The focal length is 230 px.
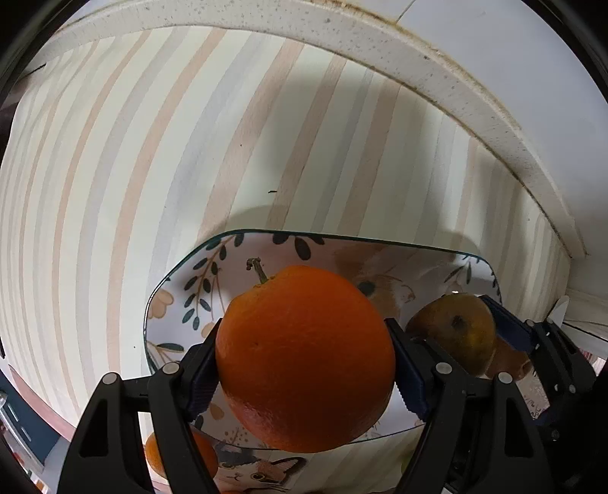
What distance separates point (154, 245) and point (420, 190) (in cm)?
18.9

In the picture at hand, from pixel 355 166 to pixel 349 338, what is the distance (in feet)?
0.37

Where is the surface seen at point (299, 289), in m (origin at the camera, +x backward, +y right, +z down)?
(-0.083, -0.002, 0.011)

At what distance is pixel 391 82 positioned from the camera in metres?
0.14

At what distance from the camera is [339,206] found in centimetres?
14.4

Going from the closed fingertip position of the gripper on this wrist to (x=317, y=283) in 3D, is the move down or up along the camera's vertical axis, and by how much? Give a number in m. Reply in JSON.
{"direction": "up", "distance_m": 0.025}

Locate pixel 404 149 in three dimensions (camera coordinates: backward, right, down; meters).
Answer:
(-0.147, 0.072, -0.080)

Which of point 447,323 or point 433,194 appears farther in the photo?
point 433,194

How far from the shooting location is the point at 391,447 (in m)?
0.19

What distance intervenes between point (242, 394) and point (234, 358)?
1.5cm

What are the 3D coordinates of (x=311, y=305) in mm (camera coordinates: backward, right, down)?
(-79, 2, 16)

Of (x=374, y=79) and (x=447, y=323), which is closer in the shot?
(x=447, y=323)

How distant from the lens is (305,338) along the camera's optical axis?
7.3 centimetres

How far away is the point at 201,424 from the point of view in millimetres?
119

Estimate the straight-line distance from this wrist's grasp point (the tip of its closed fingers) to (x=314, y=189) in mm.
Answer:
78

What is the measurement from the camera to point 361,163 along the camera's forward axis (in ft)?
0.47

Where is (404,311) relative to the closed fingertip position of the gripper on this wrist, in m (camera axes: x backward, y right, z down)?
(-0.024, 0.071, 0.004)

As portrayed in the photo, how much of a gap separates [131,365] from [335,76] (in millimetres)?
270

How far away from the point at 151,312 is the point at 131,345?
0.07m

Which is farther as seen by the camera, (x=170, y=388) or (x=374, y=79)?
(x=374, y=79)

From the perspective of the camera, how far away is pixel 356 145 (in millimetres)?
141

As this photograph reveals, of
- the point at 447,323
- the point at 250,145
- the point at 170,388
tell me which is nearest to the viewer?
the point at 170,388

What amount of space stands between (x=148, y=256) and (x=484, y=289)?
0.25 m

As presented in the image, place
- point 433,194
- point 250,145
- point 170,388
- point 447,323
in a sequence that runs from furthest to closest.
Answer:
point 433,194 → point 250,145 → point 447,323 → point 170,388

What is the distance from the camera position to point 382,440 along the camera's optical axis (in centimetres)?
18.6

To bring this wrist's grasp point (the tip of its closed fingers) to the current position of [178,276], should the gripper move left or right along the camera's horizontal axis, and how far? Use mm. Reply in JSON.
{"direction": "left", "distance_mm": 65}

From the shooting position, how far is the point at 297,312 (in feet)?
0.25
